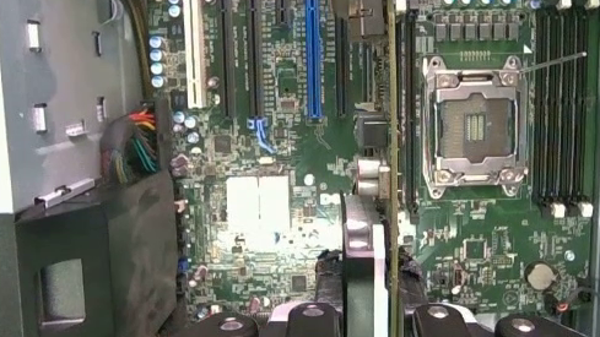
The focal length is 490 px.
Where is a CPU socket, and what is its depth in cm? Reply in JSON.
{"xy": [474, 112], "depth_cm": 34.9}
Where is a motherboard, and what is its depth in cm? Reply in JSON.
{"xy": [277, 99], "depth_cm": 34.7}
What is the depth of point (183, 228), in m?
0.354
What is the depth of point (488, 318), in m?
0.368
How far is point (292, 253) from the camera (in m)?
0.358
